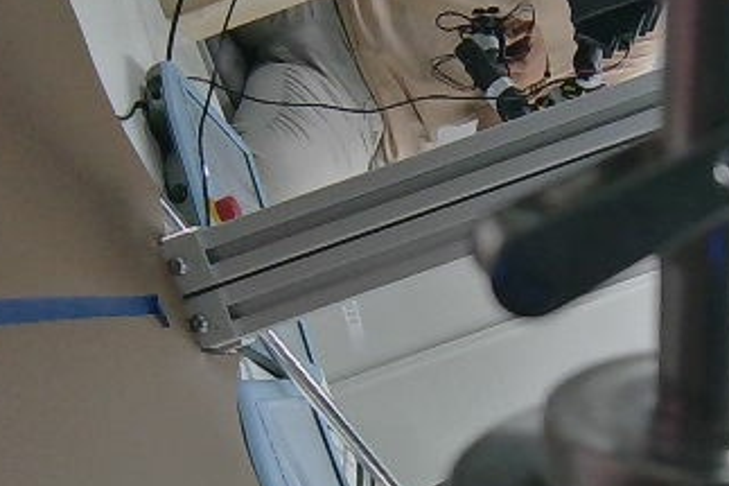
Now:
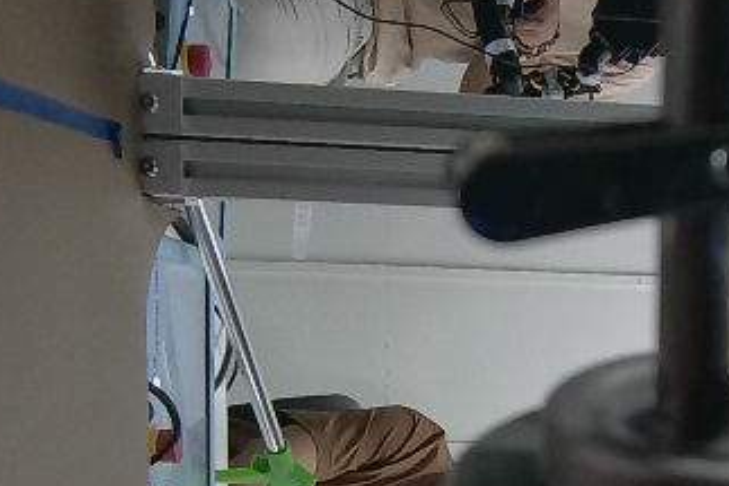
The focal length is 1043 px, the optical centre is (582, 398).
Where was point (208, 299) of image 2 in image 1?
[319, 422]
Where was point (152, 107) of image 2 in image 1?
[180, 269]
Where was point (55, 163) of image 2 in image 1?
[106, 353]
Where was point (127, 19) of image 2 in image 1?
[131, 199]
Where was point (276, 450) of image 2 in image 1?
out of view
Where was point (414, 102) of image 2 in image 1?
[409, 169]
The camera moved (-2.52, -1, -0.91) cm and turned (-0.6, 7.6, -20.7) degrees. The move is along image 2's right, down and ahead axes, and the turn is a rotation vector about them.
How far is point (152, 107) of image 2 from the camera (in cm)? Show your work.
Match in image 1: (180, 269)
Lens distortion: small
With the camera's turn undone = (180, 269) rotated by (0.6, -7.6, 20.7) degrees = (94, 82)
Shift in x = 94 − 152 = -58 px
Pixels from centre = 94 − 582 = -488 px
Depth = (focal length × move right − pixels from centre × move ahead) / shift = (1043 × (-2.52) − (-488) × (-0.91)) / (-58) = (-2628.36 − 444.08) / (-58) = -3072.44 / (-58) = 53.0 cm
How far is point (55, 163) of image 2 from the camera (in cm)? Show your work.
Match in image 1: (106, 353)
Lens distortion: small
With the camera's turn undone = (106, 353) rotated by (0.6, -7.6, 20.7) degrees = (-17, 135)
Shift in x = -17 − 55 = -72 px
Pixels from centre = -17 − 582 = -599 px
Depth = (focal length × move right − pixels from centre × move ahead) / shift = (1043 × (-2.52) − (-599) × (-0.91)) / (-72) = (-2628.36 − 545.09) / (-72) = -3173.45 / (-72) = 44.1 cm
